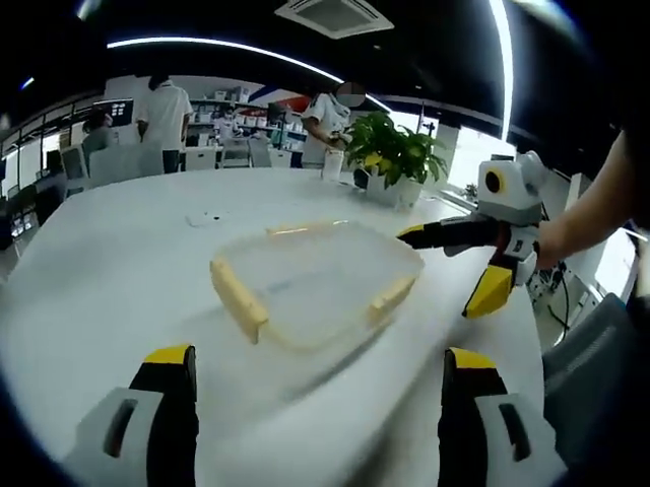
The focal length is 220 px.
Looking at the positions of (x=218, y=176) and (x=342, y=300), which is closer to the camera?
(x=342, y=300)

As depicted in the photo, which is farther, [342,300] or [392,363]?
[342,300]

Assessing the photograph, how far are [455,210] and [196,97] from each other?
536.9 centimetres

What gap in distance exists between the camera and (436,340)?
198mm

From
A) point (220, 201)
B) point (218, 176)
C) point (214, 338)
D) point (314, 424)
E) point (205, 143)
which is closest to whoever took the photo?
point (314, 424)

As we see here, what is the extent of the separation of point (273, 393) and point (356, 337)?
9.5 centimetres

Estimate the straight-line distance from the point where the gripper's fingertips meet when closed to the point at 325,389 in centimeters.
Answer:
5.5

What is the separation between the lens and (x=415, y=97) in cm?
410.2

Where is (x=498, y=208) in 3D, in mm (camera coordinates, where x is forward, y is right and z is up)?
(171, 191, 46)

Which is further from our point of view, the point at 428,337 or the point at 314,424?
the point at 428,337

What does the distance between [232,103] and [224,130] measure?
1.520m

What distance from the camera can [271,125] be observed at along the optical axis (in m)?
3.821

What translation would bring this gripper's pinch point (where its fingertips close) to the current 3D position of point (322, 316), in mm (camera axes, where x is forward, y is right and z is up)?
(84, 4, -15)

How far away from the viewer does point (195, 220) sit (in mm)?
345

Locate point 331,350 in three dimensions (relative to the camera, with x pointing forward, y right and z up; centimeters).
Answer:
(17.3, 0.9, -8.6)

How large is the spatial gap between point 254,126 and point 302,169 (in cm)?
400.8

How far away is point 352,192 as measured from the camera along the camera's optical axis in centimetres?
80.6

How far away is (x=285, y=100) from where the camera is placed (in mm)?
4381

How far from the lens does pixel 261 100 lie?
4.237 metres

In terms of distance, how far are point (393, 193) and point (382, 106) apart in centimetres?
577.6

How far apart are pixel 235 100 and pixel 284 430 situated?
5.673 metres

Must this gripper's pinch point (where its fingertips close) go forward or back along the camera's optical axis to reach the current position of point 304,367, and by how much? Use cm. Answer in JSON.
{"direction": "forward", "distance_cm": 2.8}

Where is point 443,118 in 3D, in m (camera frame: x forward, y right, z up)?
(4.080, 3.138, 3.419)

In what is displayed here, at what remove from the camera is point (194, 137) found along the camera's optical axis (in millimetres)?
3714

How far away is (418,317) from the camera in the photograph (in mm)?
230

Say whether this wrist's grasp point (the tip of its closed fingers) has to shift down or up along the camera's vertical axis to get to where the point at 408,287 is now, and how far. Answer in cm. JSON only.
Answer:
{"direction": "up", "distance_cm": 2.1}

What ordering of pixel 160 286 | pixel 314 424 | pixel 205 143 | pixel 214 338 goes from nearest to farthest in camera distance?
pixel 314 424, pixel 214 338, pixel 160 286, pixel 205 143
